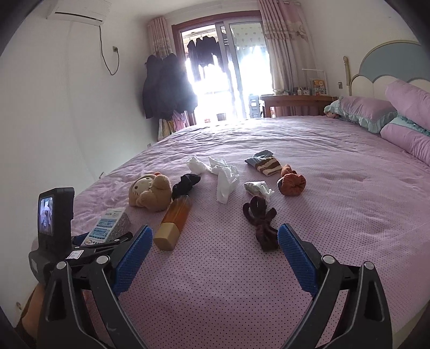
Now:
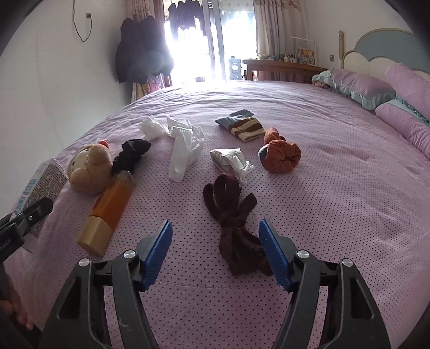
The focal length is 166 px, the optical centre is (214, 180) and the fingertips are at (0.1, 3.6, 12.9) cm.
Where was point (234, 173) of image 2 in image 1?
[262, 195]
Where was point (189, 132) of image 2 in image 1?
[228, 169]
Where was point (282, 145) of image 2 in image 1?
[292, 177]
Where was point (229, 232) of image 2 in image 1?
[261, 227]
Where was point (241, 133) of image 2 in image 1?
[264, 170]
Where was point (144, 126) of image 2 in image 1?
[191, 163]
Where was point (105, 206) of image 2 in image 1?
[175, 216]
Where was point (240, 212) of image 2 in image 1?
[267, 217]
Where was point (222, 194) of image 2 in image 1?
[255, 208]
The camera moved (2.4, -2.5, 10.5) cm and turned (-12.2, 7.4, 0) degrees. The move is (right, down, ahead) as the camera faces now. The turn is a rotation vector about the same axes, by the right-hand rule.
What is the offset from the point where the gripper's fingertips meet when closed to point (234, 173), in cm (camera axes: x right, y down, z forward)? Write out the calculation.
Same point in image 1: (262, 195)
Lens distortion: too large to triangulate
Depth by eye: about 17.9 cm
Right of the camera = (x - centre x) * depth / focal length = (234 - 214) * 17.9 / 166 = 2.2 cm
Down from the camera = (y - centre y) * depth / focal length = (173 - 180) * 17.9 / 166 = -0.8 cm
Offset = (right, down, depth) - fingertips = (2.2, -0.8, 17.9) - (0.1, 3.6, 12.9) = (2.1, -4.4, 5.0) cm
Between the fingers? no
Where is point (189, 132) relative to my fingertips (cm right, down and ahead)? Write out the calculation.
Same point in image 1: (228, 169)
Lens distortion: small
With the camera's turn undone = (228, 169) rotated by (12.2, -7.4, 0) degrees = (207, 132)
Shift in x = 207 - 189 = 18 px
Pixels from centre = 207 - 214 = -7 px
Depth = (focal length * move right - pixels from centre * move ahead) / shift = (166 * 2.4 - (-7) * 10.5) / 18 = (398.4 - (-73.5)) / 18 = 471.9 / 18 = 26.2 cm
Right of the camera: about -4.2 cm
Down from the camera: about -7.9 cm
Offset = (right, down, depth) - fingertips = (-4.2, -7.9, 26.2) - (0.1, 3.6, 12.9) = (-4.3, -11.5, 13.3) cm
Between the fingers? no
